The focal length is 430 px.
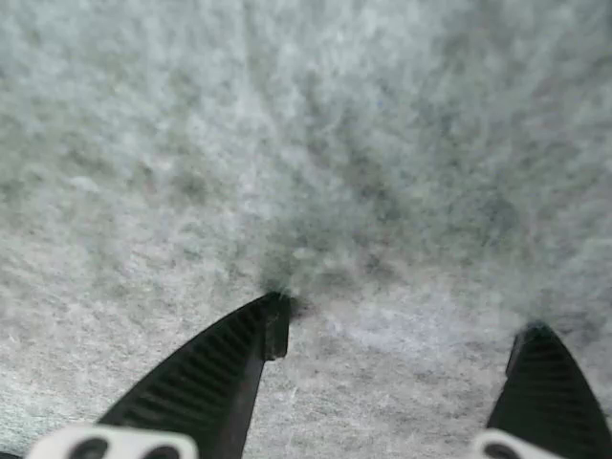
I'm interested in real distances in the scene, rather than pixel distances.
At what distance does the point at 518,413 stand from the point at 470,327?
2.8 cm

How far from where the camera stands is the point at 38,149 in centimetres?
8.4

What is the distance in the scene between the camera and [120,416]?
7.5cm

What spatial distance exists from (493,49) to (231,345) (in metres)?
0.08

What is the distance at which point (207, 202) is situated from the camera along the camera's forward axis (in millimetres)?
89

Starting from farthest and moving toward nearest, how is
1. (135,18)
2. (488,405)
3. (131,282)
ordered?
(488,405), (131,282), (135,18)

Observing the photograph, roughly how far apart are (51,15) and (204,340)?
0.216ft

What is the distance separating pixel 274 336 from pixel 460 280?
0.04 metres

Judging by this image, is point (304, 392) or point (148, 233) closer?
point (148, 233)

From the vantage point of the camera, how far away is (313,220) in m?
0.09

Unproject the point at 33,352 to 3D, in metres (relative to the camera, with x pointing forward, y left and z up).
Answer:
(0.148, 0.096, -0.042)

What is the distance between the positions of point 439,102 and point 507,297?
0.05 m

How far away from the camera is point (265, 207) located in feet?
0.29

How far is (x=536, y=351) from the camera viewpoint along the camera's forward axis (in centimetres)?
10.1

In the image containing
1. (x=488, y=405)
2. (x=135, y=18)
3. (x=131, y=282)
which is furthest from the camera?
(x=488, y=405)

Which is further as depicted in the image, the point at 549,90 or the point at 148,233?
the point at 148,233

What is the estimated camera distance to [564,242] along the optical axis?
8.5 centimetres

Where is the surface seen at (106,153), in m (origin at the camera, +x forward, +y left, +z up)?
(0.083, 0.040, 0.015)

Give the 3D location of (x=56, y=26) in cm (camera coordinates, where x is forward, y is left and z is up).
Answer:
(6.6, 3.9, 3.1)

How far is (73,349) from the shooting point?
0.14 meters

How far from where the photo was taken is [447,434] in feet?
0.51

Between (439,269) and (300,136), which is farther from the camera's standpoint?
(439,269)
